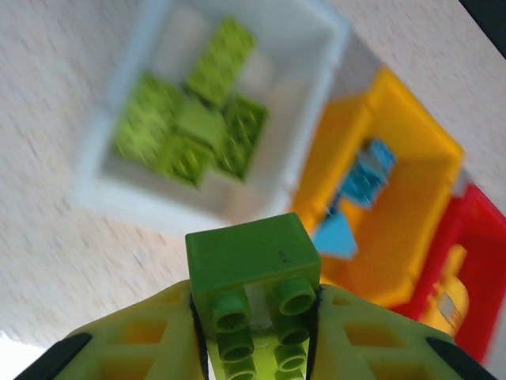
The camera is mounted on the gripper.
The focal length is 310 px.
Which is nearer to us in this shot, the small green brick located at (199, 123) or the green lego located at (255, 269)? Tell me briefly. Closer: the green lego
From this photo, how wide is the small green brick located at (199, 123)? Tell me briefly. 1.0 inches, roughly.
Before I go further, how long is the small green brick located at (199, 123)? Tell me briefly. Probably 1.4 inches.
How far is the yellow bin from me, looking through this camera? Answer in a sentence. Its depth is about 10.9 inches.
